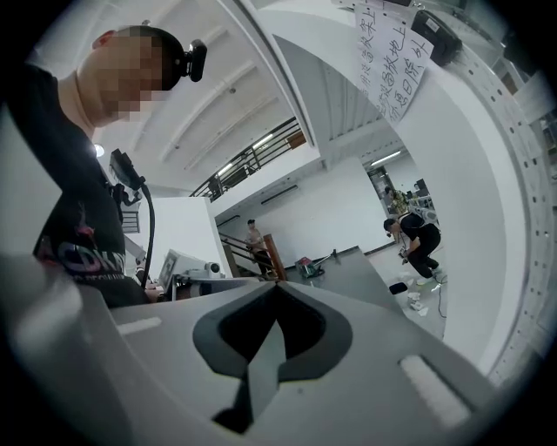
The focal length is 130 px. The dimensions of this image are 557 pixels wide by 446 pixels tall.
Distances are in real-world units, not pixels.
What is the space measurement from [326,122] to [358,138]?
1185 millimetres

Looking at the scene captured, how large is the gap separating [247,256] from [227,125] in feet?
17.75

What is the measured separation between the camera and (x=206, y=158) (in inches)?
230.11

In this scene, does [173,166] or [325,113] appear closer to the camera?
[325,113]

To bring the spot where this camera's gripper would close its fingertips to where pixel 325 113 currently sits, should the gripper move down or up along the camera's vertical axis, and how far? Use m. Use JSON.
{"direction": "up", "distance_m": 1.499}

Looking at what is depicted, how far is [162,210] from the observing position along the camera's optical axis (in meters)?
2.19

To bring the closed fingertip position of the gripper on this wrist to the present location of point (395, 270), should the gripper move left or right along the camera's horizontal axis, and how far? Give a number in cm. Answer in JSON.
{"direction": "right", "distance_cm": 226.6}

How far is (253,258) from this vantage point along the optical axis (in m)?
3.50

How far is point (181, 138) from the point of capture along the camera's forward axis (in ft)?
13.86

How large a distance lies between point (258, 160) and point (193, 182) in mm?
4664

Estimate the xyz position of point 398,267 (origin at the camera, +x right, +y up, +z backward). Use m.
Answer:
(2.364, -0.978, -2.000)

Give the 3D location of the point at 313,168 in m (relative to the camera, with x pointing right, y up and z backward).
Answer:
(1.020, 1.506, -3.717)

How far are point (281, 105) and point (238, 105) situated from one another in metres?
1.81

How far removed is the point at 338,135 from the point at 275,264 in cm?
323.3

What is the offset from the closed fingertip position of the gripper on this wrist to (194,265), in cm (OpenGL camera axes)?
(-13.3, -2.3, -8.1)

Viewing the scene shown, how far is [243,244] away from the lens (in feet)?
12.37

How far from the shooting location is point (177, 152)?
4.75 meters

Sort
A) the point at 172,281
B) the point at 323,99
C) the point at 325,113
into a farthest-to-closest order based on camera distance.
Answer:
the point at 325,113 > the point at 323,99 > the point at 172,281

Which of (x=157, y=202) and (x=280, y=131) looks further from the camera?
(x=280, y=131)

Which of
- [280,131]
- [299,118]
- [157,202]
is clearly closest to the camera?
[299,118]

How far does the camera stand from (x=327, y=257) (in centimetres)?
365.9

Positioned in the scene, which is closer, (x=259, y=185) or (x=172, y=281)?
(x=172, y=281)

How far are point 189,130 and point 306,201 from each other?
5.44 meters

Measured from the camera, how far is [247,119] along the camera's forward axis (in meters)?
4.81

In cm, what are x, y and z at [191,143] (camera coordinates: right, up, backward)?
(-391.7, 337.8, -474.6)

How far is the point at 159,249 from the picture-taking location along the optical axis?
85.96 inches

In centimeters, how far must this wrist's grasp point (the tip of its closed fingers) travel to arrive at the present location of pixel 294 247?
398.1
